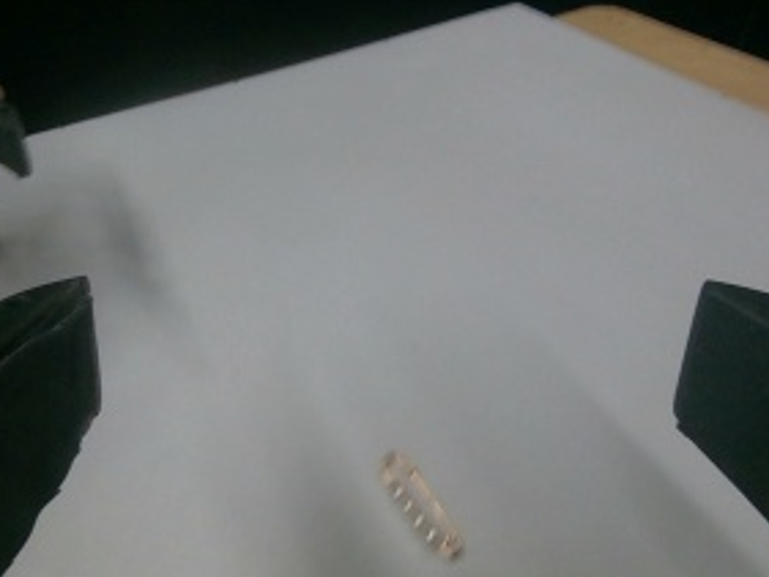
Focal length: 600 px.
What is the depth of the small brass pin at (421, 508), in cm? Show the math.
Physical span: about 3.9 cm
Edges: (384, 455), (456, 558)
Apparent span = sqrt((456 - 384)^2 + (558 - 455)^2) = 126 px
Distance = focal length * physical span / apparent span = 600 * 3.9 / 126 = 18.6 cm
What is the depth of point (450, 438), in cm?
20.7
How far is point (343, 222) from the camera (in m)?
0.300
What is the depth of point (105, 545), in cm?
19.0
